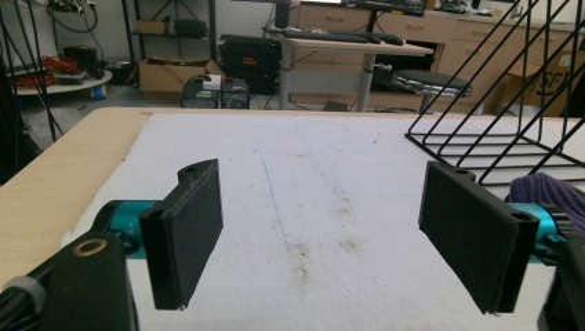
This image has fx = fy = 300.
Estimate the camera's range to the spot at pixel (x=113, y=250). Roughly is fine.
60 mm

Locate a rack with one point.
(x=504, y=131)

What is the depth value of the spot at pixel (x=157, y=142)? Roughly is fine.
322 mm

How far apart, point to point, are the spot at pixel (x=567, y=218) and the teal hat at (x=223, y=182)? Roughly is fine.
not in the image

